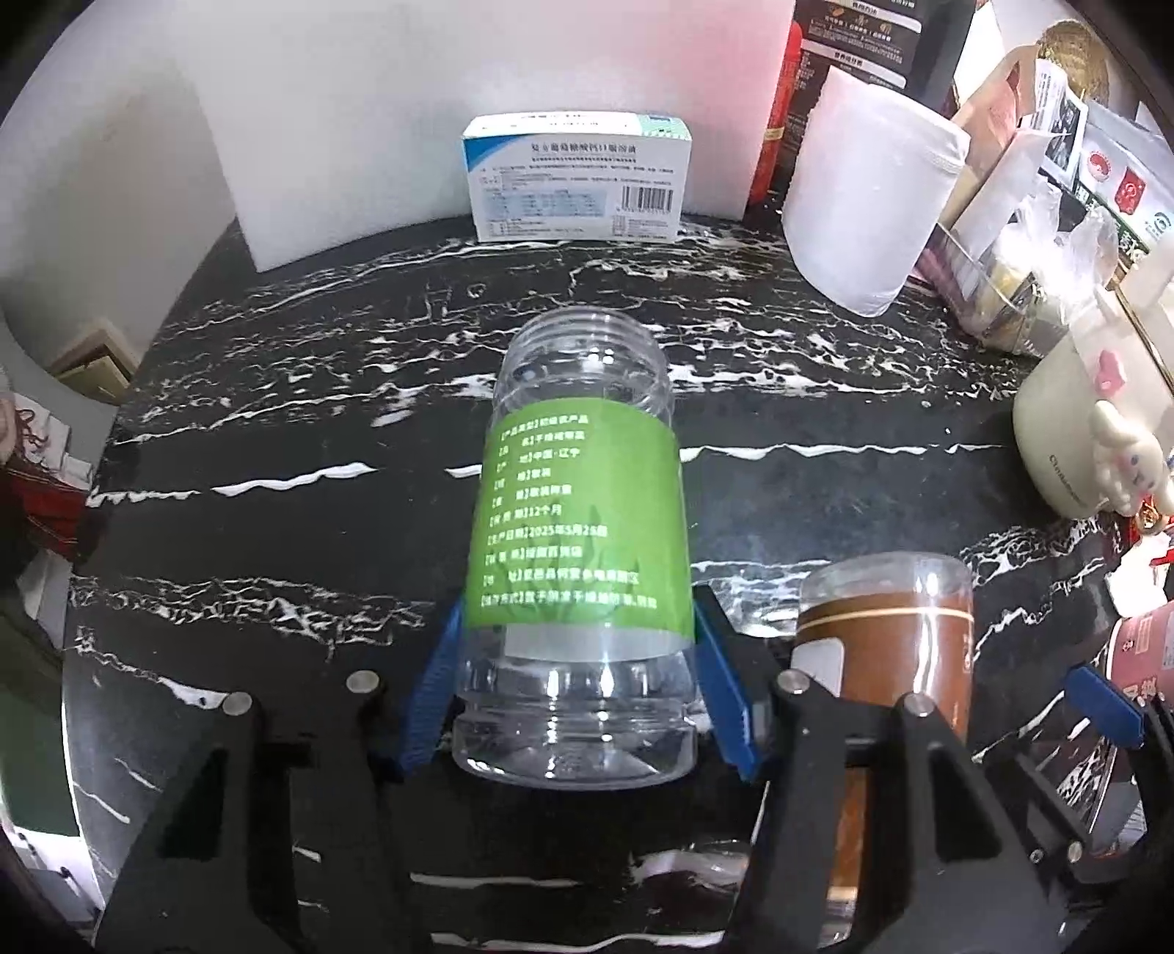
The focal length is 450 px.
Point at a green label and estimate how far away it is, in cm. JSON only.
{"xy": [580, 508], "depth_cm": 9.8}
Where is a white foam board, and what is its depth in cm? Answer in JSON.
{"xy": [352, 147], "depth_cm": 19.9}
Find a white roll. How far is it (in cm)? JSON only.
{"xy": [878, 164], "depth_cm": 14.8}
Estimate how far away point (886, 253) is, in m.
0.188
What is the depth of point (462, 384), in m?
0.194
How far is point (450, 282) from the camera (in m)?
0.230
